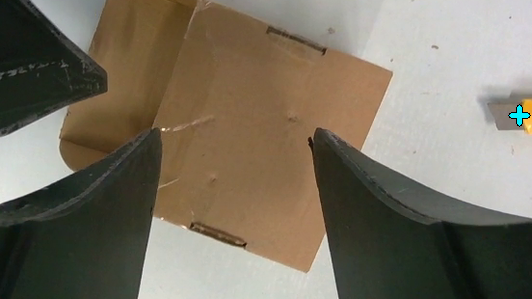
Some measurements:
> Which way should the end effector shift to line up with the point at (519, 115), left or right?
right
